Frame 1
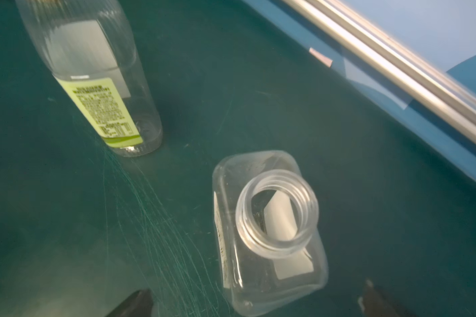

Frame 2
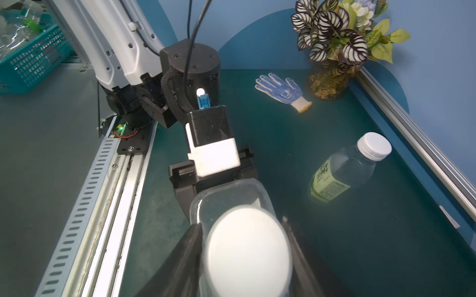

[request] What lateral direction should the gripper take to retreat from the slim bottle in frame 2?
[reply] left
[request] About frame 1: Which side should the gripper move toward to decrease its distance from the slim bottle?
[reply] left
